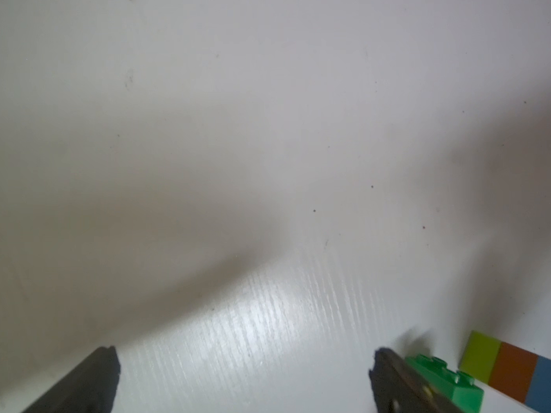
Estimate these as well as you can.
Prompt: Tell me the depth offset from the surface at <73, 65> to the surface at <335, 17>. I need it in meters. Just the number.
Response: 0.055

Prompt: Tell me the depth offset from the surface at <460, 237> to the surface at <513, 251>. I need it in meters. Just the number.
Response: 0.034

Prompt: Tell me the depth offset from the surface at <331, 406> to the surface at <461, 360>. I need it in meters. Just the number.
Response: 0.057

